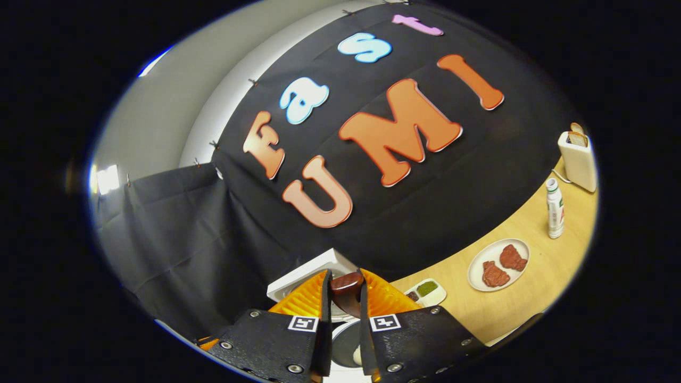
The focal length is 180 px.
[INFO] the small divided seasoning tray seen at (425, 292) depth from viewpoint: 44.0cm
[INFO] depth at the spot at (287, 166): 77.8cm
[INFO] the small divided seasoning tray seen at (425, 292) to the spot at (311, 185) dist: 67.9cm
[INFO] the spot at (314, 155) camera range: 70.7cm
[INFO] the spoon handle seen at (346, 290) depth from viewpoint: 10.8cm
